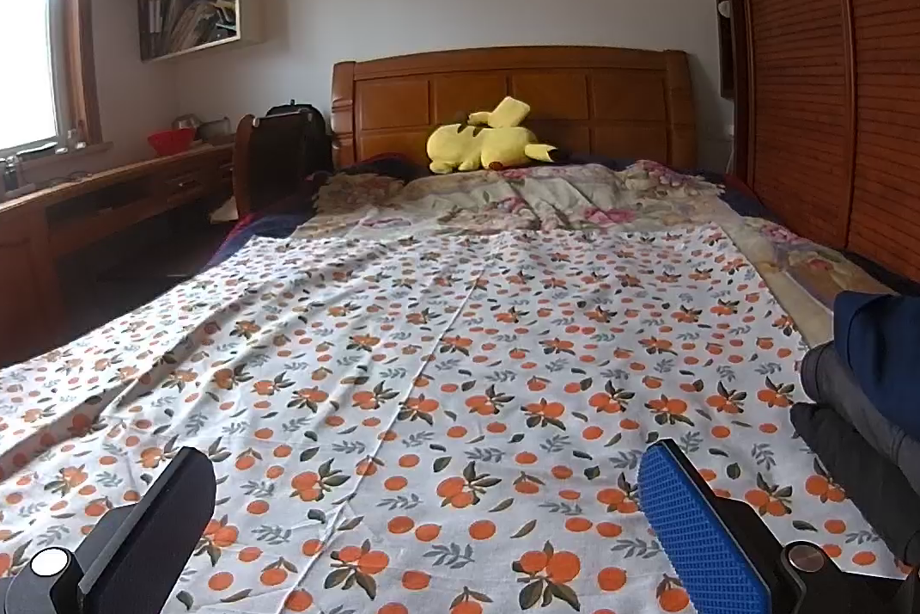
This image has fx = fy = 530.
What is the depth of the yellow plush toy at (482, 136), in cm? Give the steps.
Actual size ≈ 37.5 cm
Edges: (427, 146), (527, 129)
Size in the image = √((527 - 427)² + (146 - 129)²) = 101 px
Depth = focal length · actual size / size in the image = 530 · 37.5 / 101 = 196.8 cm
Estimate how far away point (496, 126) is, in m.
1.89
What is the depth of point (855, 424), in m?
0.34
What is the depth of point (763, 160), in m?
1.42
